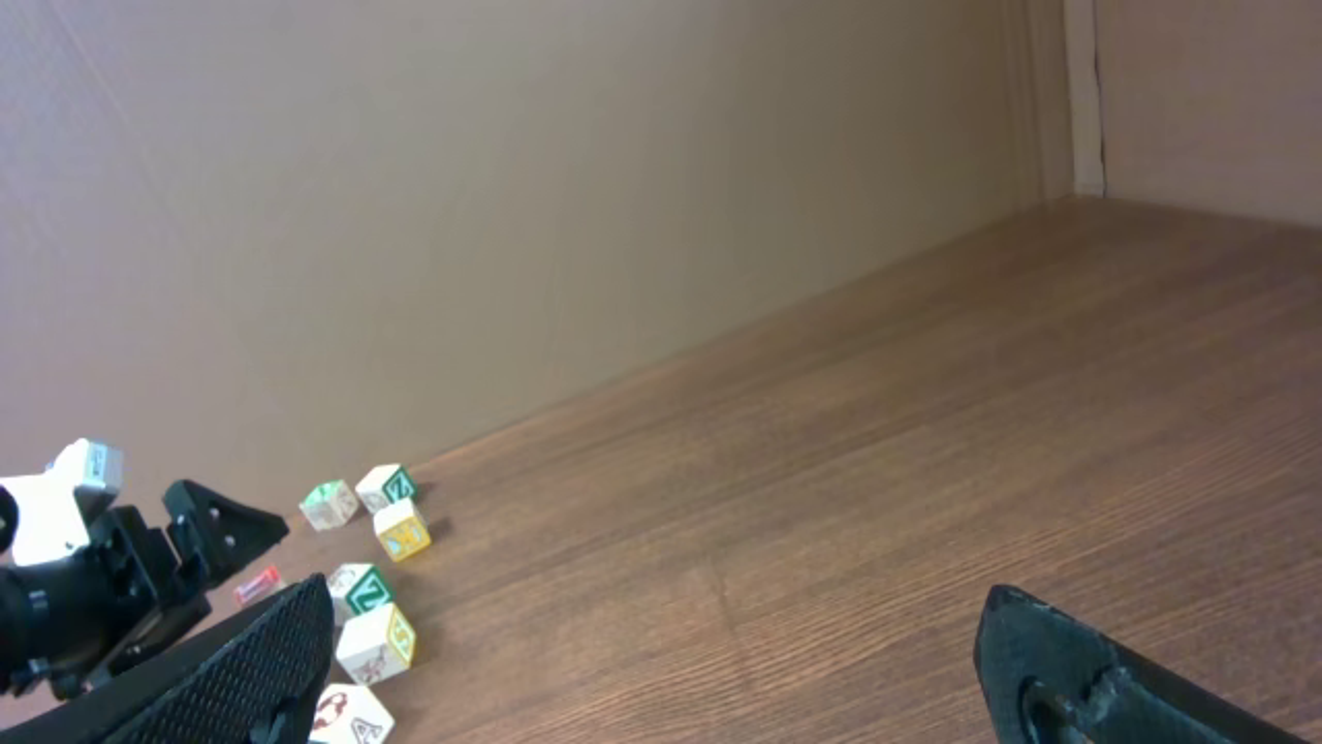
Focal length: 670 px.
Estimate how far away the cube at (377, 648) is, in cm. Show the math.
Real span: about 3.7 cm
Endpoints: (364, 615), (388, 676)
Span in the image = sqrt((388 - 364)^2 + (676 - 615)^2) = 66 px
Depth = focal length * real span / span in the image = 670 * 3.7 / 66 = 37.6 cm
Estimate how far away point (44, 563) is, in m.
0.340
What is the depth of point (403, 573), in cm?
47.3
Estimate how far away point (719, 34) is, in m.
0.547
